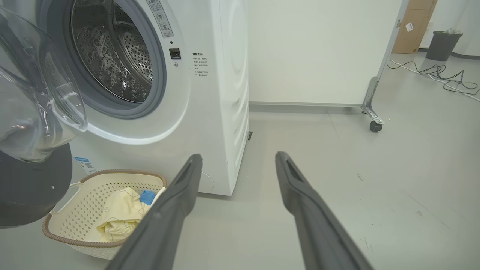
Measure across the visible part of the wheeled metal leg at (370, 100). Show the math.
Actual span ≈ 24.7 cm
Endpoints: (369, 84), (374, 131)
Span in pixels = sqrt((374 - 369)^2 + (131 - 84)^2) = 47 px
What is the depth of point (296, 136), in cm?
90.4
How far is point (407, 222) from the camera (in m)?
0.53
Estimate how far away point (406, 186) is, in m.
0.63
